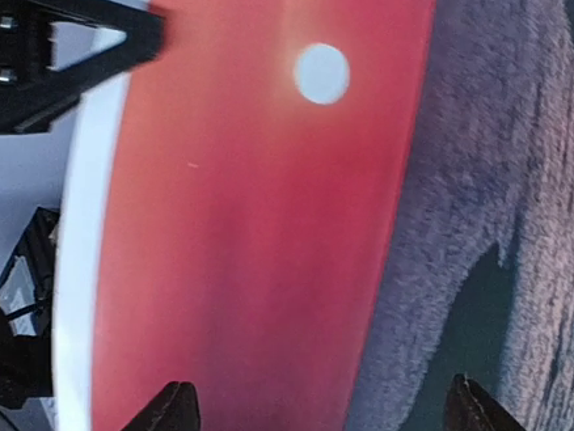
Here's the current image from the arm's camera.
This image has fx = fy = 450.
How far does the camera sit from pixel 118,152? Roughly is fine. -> 17 cm
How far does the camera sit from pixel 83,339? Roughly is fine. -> 19 cm
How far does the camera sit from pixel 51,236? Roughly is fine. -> 49 cm
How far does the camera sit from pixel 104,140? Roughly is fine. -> 17 cm
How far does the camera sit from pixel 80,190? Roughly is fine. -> 17 cm
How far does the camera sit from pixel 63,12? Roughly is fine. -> 15 cm
